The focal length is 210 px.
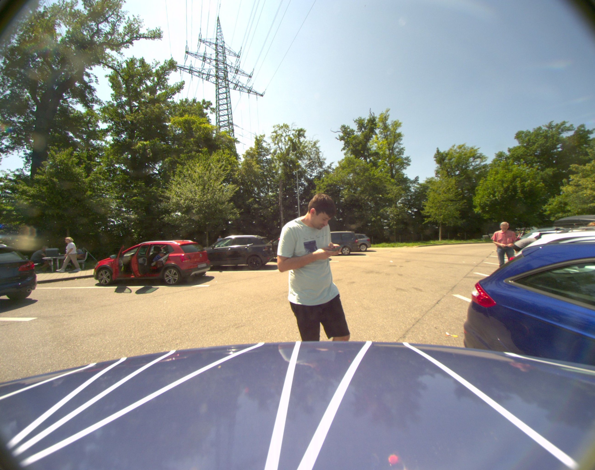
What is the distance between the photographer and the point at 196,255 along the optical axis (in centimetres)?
741

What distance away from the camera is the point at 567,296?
1297 millimetres

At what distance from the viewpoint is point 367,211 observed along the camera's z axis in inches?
1051

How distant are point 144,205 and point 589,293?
83.5 ft

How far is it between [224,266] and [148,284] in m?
2.87

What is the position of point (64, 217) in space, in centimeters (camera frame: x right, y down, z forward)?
(-1275, -107, 1136)

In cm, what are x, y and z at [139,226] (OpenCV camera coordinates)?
(-1483, -97, 1948)

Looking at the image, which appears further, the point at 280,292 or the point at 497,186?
the point at 497,186

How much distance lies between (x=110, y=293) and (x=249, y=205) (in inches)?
652

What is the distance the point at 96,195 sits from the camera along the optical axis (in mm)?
12943

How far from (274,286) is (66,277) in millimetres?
12650

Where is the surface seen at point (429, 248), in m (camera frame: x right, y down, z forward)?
(12.13, 1.05, 19.30)

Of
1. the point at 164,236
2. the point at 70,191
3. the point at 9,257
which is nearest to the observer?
the point at 9,257

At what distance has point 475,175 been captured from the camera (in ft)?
127

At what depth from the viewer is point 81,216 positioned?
1196 centimetres

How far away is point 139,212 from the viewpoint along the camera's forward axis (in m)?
21.3

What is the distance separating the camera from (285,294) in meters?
1.67

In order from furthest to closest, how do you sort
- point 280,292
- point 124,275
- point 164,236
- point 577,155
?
point 577,155 > point 164,236 > point 124,275 > point 280,292

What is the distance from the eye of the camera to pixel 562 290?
134 cm

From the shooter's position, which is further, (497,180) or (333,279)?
(497,180)

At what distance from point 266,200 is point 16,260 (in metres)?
20.0

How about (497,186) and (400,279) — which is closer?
(400,279)

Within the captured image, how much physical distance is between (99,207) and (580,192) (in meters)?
32.3
